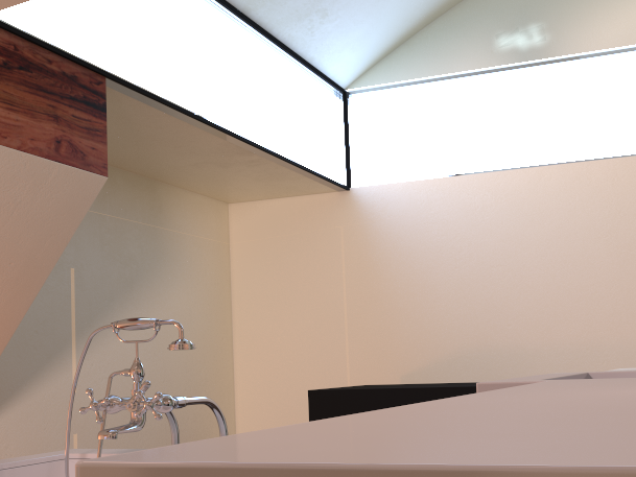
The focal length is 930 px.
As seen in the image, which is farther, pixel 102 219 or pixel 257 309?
pixel 257 309

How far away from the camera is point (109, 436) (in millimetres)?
2171

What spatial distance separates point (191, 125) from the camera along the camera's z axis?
3.96 m

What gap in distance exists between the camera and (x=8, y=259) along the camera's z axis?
3.03 m

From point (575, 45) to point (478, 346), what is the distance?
1.72 metres

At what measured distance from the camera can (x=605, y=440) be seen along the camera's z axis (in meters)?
0.25

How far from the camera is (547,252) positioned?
16.4 feet

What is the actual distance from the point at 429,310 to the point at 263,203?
125cm

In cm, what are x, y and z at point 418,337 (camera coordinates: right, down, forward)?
(57, 56, 521)

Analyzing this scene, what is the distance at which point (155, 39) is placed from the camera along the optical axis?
12.2 feet

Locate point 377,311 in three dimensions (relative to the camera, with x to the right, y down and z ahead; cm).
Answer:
(34, 42, 532)

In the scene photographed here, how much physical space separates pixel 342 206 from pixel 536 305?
1.28 m

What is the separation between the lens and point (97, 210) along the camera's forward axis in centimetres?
449

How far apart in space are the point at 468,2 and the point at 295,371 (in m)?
2.36

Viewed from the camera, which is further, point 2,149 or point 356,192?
point 356,192

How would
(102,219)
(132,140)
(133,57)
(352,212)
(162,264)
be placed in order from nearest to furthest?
(133,57) < (132,140) < (102,219) < (162,264) < (352,212)

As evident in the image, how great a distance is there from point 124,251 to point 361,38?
1.77m

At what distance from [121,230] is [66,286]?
1.83 feet

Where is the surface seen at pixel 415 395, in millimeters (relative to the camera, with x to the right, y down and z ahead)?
(427, 689, 4036)

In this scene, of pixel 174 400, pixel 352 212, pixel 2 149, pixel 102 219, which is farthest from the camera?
pixel 352 212

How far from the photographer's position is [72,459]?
8.35ft

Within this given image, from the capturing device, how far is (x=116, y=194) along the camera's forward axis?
4.66m

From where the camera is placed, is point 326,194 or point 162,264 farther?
point 326,194
